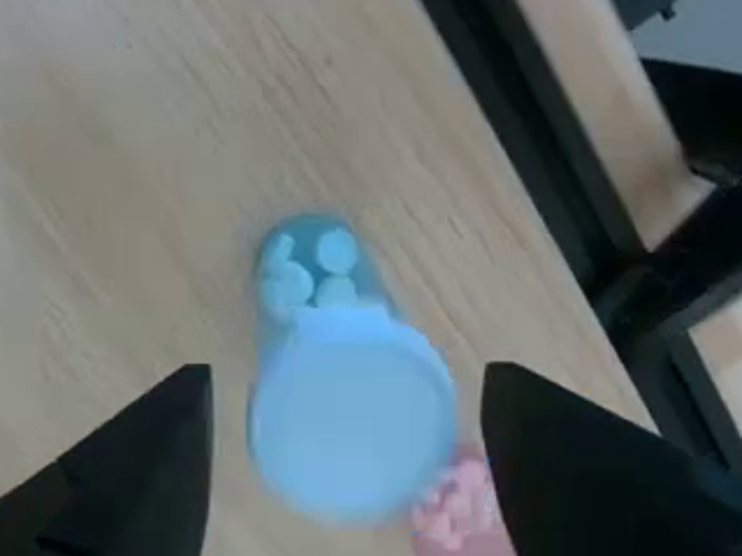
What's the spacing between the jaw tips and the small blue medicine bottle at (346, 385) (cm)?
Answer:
Approx. 1.8 cm.
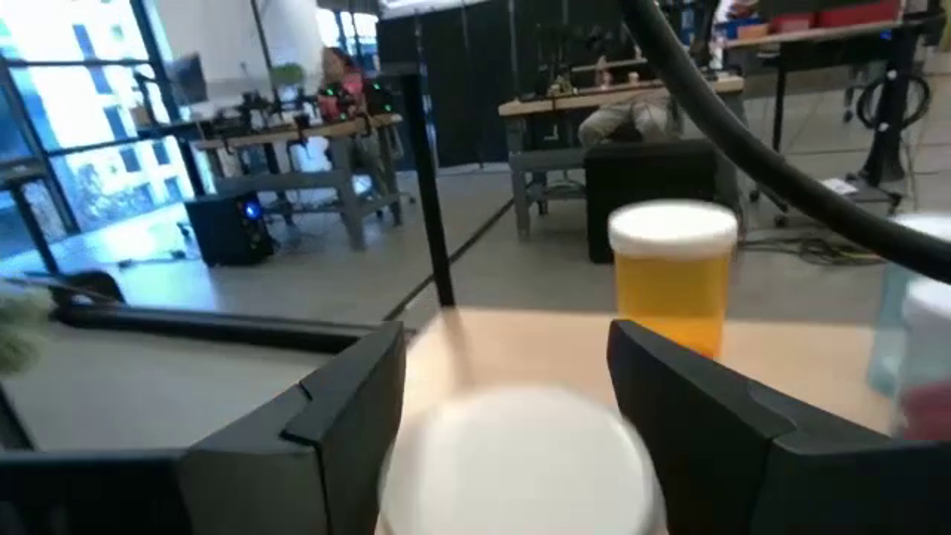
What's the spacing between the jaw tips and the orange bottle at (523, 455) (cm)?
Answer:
Approx. 3.6 cm.
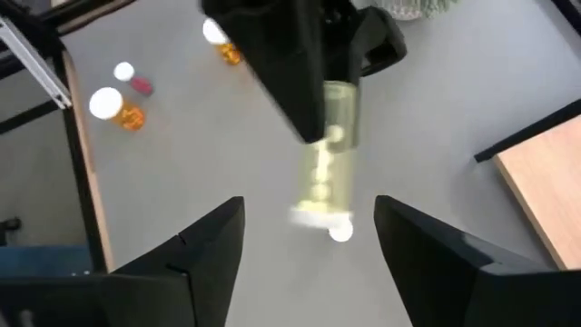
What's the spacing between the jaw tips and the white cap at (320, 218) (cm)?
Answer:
Approx. 1.2 cm.
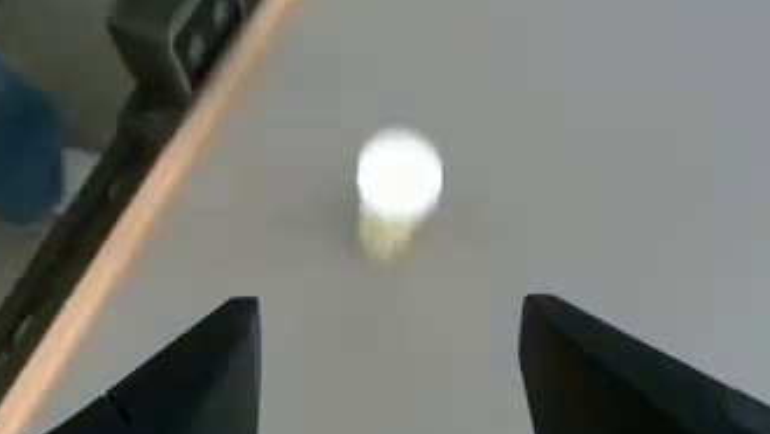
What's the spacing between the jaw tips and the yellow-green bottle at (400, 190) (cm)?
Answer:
Approx. 12.8 cm.
